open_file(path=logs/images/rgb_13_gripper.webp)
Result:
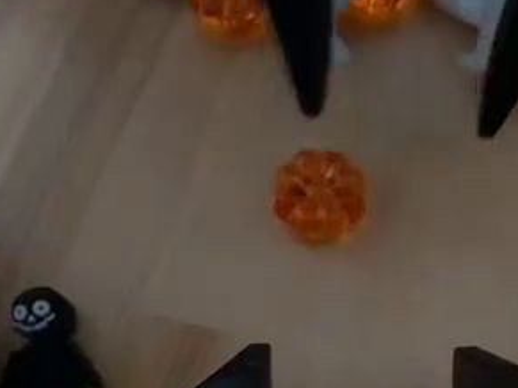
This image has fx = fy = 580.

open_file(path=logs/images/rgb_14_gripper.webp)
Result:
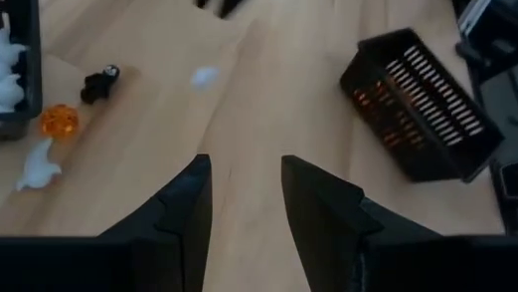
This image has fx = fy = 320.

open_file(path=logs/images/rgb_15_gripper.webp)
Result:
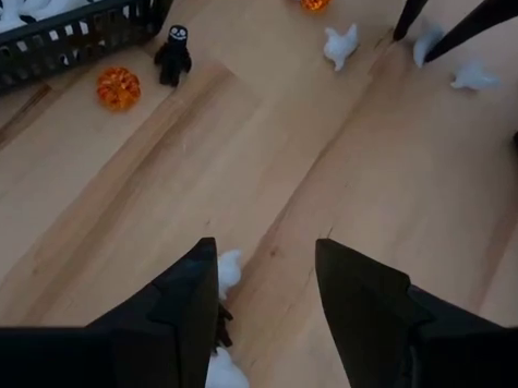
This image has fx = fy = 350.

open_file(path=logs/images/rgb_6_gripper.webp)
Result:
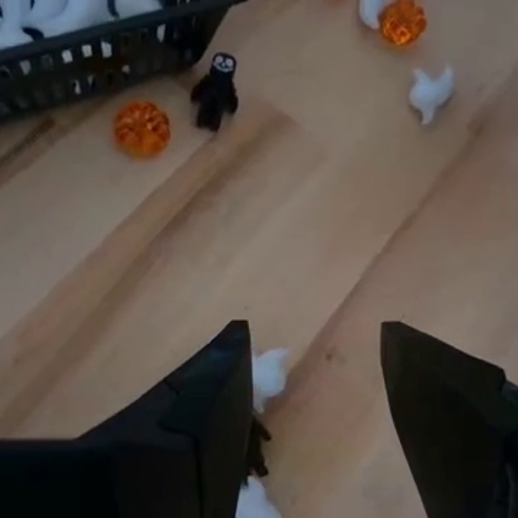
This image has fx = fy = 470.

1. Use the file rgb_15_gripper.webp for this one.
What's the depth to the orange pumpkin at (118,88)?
Around 191 millimeters
